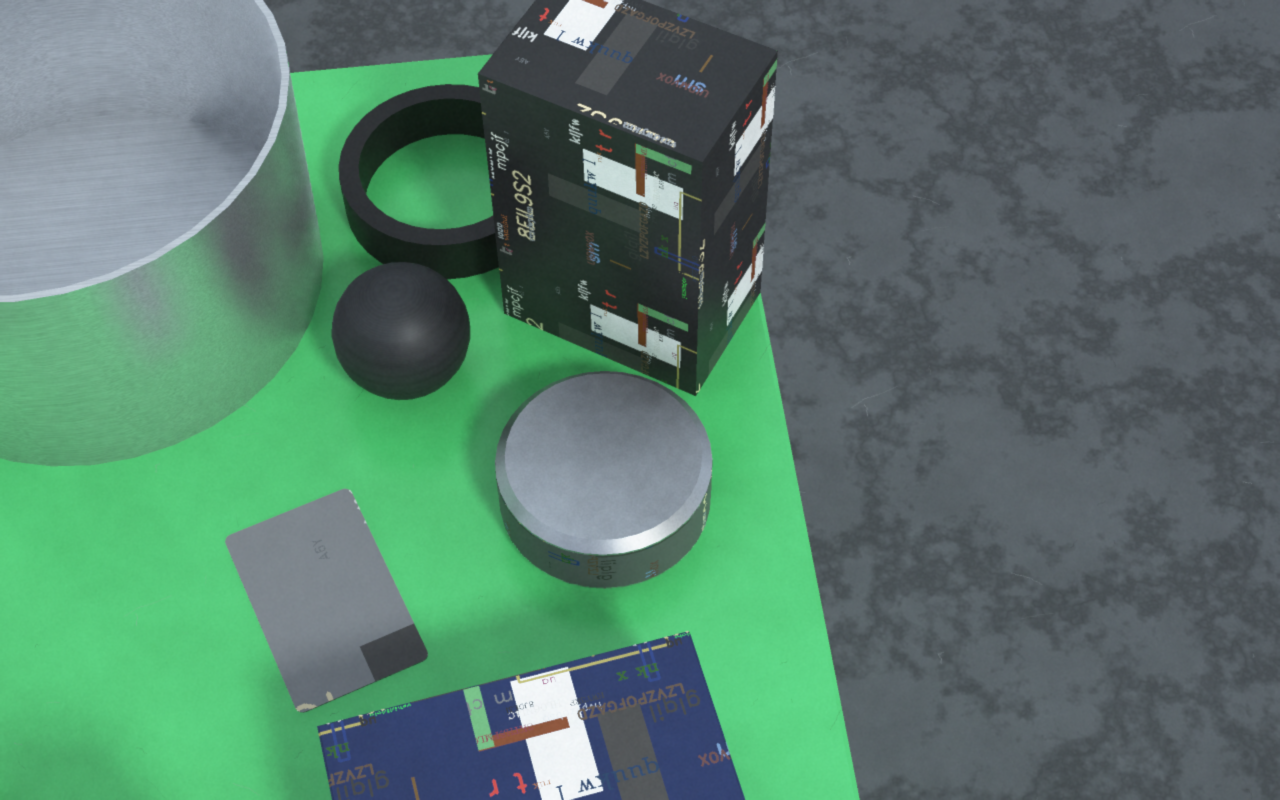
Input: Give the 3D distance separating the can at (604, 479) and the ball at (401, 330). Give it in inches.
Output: About 4.0 inches, straight-line.
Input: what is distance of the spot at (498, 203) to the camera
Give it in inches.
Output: I'd say 30.4 inches.
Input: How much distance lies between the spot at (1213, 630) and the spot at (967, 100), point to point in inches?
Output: Roughly 22.5 inches in a straight line.
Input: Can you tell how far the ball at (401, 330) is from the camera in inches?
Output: The ball at (401, 330) sits about 30.2 inches away.
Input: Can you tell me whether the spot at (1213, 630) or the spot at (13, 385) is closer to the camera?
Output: The spot at (13, 385) is nearer the lens.
